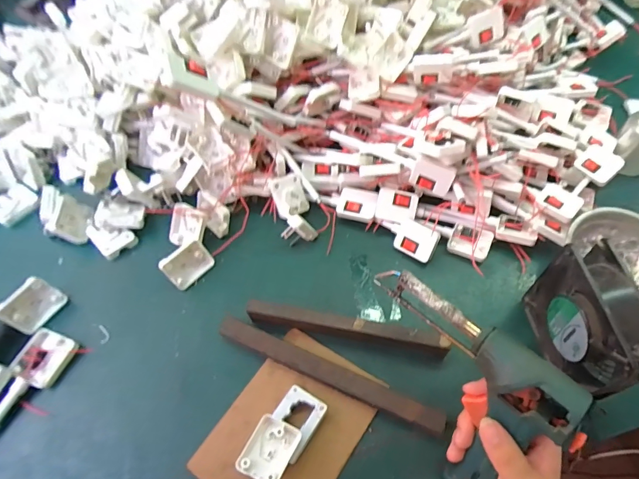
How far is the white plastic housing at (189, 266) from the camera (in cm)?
42.7
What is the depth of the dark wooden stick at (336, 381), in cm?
38.1
